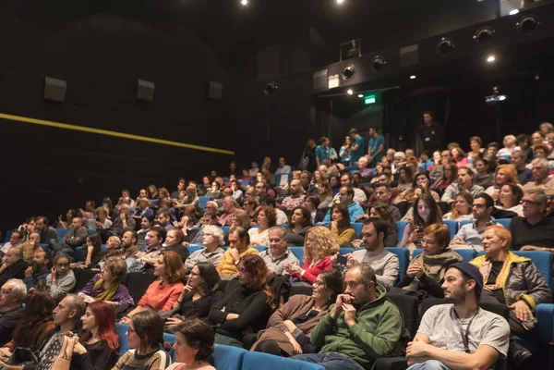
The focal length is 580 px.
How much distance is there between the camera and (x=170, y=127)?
977cm

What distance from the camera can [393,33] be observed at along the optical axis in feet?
32.6

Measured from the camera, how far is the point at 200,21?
10266 millimetres

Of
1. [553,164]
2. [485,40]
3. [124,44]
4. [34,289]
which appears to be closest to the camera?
[34,289]

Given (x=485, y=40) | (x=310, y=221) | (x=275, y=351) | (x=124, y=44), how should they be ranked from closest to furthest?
(x=275, y=351), (x=310, y=221), (x=485, y=40), (x=124, y=44)

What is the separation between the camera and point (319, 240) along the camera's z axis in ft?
10.8

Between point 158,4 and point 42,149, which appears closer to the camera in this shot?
point 42,149

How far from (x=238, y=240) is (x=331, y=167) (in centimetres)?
343

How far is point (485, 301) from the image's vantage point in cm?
246

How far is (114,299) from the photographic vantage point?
3877mm

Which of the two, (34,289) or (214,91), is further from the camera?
(214,91)

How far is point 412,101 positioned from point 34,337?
25.9 feet

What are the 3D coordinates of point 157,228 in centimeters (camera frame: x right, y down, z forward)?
(-97, 35, 469)

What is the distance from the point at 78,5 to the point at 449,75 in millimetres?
5693

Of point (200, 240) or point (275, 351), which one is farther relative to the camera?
point (200, 240)

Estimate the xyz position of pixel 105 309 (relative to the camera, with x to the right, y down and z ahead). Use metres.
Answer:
(-0.89, 0.65, 3.01)

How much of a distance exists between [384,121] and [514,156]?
17.1ft

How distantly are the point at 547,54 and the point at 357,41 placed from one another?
3.43 meters

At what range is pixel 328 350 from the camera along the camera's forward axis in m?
2.43

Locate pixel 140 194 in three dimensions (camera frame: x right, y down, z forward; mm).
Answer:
(-2000, 142, 8484)

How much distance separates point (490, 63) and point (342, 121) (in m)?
3.10

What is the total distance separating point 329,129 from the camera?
10.4m

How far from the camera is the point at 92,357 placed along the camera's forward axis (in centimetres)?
294
